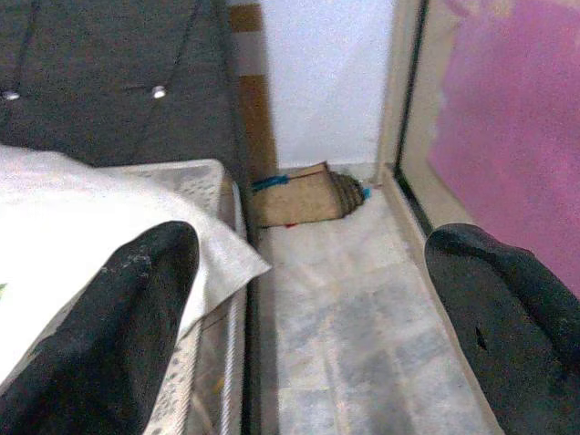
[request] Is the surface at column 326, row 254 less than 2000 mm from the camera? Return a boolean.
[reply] True
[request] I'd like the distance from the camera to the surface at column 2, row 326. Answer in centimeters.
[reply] 39.6 cm
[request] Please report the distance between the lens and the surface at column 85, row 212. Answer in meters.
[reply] 0.489 m
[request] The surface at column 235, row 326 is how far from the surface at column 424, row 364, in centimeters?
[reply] 48.7 cm
